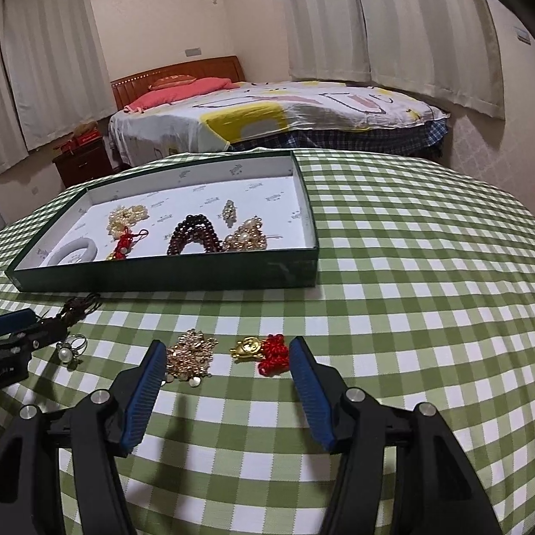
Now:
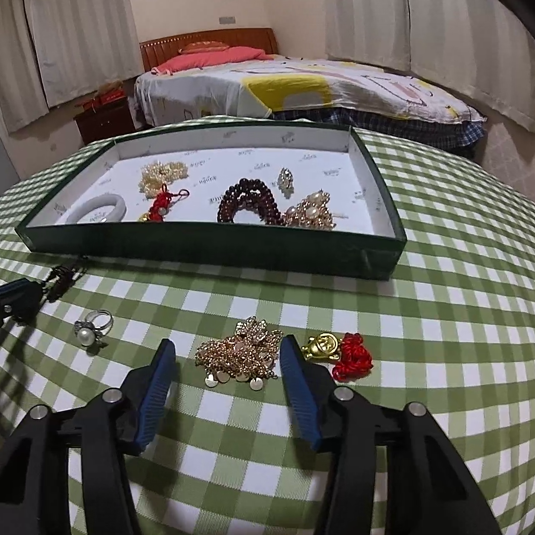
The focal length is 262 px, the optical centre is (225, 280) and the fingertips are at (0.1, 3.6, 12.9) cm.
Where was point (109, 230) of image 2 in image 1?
[83, 269]
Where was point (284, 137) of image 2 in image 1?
[233, 170]
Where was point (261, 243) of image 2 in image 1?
[200, 269]
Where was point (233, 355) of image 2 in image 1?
[173, 359]
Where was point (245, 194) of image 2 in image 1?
[192, 228]
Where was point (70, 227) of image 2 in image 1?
[51, 268]
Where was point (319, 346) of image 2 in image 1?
[244, 347]
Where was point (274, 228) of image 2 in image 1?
[211, 255]
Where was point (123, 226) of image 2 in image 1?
[94, 265]
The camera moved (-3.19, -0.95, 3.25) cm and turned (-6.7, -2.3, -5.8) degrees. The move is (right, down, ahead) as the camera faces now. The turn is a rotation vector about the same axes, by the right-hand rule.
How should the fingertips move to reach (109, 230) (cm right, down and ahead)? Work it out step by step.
In image 1: (83, 269)
Lens distortion: too large to triangulate
Depth: about 16.6 cm
Right of the camera: about -8.0 cm
Down from the camera: about -3.5 cm
Offset = (right, down, depth) - fingertips = (-8.0, -3.5, 16.6) - (0.1, 3.6, 12.9) = (-8.1, -7.1, 3.7) cm
Between the fingers? no
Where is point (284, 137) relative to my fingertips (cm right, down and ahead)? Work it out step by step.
In image 1: (233, 170)
Lens distortion: too large to triangulate
Depth: about 27.7 cm
Right of the camera: about 7.2 cm
Down from the camera: about -17.4 cm
Offset = (right, down, depth) - fingertips = (7.2, -17.4, 27.7) - (0.1, 3.6, 12.9) = (7.1, -21.0, 14.8) cm
Between the fingers? no
